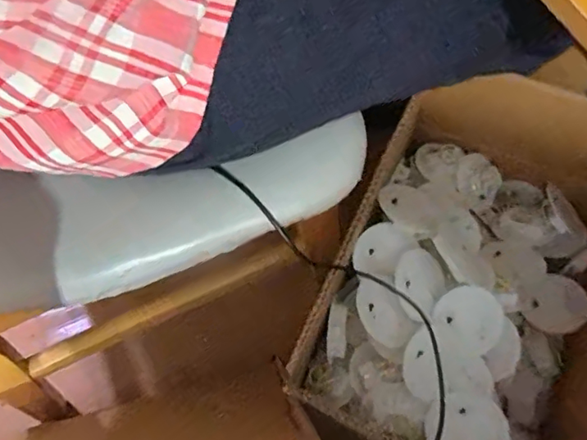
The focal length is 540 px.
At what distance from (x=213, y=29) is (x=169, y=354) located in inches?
18.57

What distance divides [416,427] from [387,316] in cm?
9.9

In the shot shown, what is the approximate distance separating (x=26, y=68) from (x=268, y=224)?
0.191 meters

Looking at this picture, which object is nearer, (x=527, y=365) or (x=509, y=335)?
(x=509, y=335)

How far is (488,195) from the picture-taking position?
2.103ft

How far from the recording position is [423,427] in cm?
47.7

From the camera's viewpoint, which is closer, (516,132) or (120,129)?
(120,129)

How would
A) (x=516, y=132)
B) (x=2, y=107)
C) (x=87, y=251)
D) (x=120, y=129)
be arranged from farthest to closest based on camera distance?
(x=516, y=132) → (x=87, y=251) → (x=120, y=129) → (x=2, y=107)

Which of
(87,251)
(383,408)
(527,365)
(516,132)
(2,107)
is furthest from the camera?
(516,132)

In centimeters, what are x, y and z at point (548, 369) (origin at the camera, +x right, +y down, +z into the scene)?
(25.8, 15.1, 54.7)

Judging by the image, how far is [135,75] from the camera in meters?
0.295

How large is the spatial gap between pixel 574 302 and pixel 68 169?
0.507 m

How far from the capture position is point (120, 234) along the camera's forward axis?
39.8cm

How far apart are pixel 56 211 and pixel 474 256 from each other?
1.255 ft

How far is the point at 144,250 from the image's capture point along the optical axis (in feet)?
1.303

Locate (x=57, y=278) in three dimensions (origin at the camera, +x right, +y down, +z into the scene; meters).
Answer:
(-0.171, 0.043, 0.384)

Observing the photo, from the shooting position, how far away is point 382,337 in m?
0.473

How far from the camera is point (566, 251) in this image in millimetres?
600

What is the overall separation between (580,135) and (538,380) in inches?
10.00

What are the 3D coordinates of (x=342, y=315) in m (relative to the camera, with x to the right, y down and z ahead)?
(0.046, 0.090, 0.505)

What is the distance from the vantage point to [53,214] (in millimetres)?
400

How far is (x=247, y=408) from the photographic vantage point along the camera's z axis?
0.608 meters
